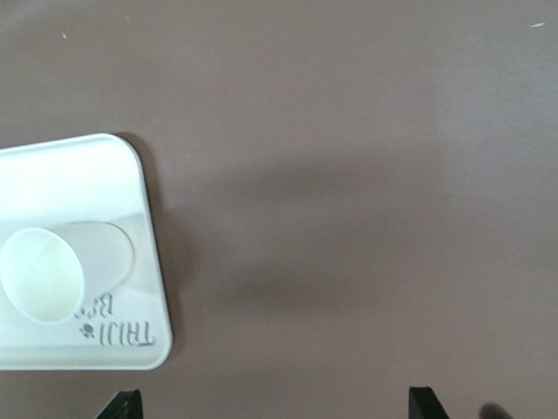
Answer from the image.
closer to viewer point [240, 349] vs point [344, 30]	point [344, 30]
camera depth of point [140, 69]	39.5 centimetres
larger camera distance point [431, 8] or point [224, 315]	point [224, 315]
point [344, 30] / point [240, 349] distance	28.2 centimetres
camera range to point [165, 30]	38.4 centimetres
point [452, 321] z-depth	34.7 centimetres
